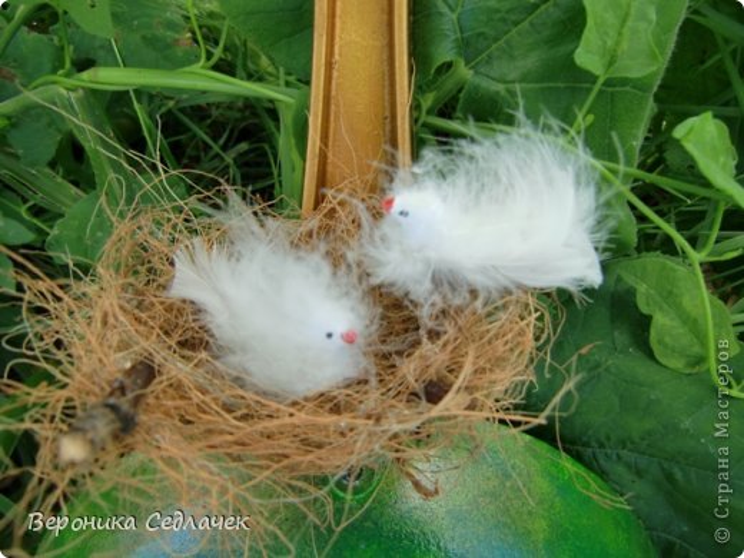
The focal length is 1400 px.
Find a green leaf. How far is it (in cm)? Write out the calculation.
Pixel: (674, 311)
Edge pixels: (641, 256), (706, 365)
Size in pixels = √((706 − 641)² + (365 − 256)²) = 127 px
Real size ≈ 3.7 cm
Distance from the camera = focal length × real size / size in pixels = 1400 × 3.7 / 127 = 40.8 cm
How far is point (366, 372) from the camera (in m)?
0.354
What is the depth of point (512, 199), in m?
0.363
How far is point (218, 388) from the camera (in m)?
0.350
